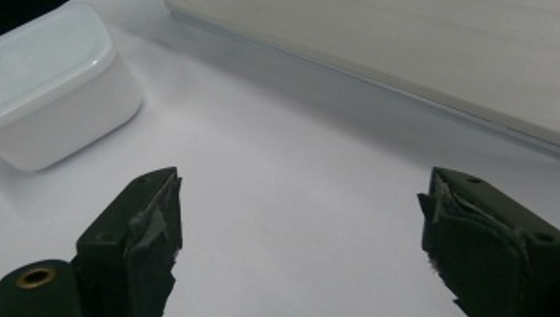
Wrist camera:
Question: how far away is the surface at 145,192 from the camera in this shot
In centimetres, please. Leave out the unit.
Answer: 8.7

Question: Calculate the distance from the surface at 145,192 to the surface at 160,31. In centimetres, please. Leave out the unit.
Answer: 35.2

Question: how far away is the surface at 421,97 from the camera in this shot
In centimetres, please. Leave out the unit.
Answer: 26.6

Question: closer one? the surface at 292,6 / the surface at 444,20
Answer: surface at 444,20

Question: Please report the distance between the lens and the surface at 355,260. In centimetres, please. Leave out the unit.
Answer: 21.1

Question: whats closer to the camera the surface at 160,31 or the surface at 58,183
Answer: surface at 58,183

